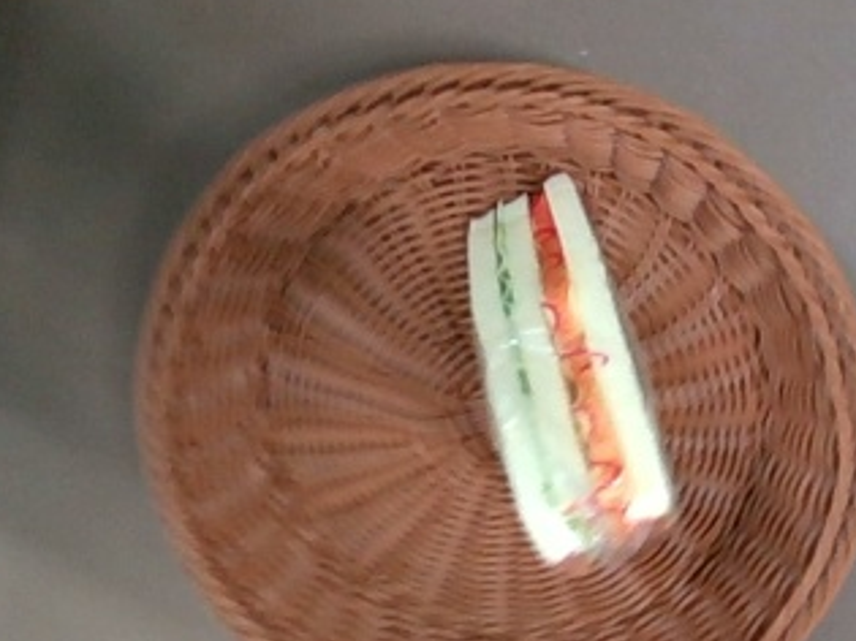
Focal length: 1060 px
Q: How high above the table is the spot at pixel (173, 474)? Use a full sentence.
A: Measured up from the table, the spot at pixel (173, 474) is at 5 centimetres.
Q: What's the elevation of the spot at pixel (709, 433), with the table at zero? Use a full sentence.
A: Relative to the table, the height of the spot at pixel (709, 433) is 2 centimetres.
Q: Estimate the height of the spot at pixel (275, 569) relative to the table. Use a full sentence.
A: Measured up from the table, the spot at pixel (275, 569) is at 3 centimetres.
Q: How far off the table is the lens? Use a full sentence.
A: The lens's height over the table is 44 centimetres.
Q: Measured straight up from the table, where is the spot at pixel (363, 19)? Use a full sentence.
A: Relative to the table, the height of the spot at pixel (363, 19) is 0 centimetres.
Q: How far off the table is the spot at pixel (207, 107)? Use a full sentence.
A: Relative to the table, the height of the spot at pixel (207, 107) is 0 centimetres.
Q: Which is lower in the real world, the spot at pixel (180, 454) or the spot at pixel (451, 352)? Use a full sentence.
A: Of the spot at pixel (180, 454) and the spot at pixel (451, 352), the spot at pixel (451, 352) is lower.
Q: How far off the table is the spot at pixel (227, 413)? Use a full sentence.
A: The spot at pixel (227, 413) is 3 centimetres above the table.
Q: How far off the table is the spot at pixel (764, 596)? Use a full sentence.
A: Relative to the table, the height of the spot at pixel (764, 596) is 4 centimetres.
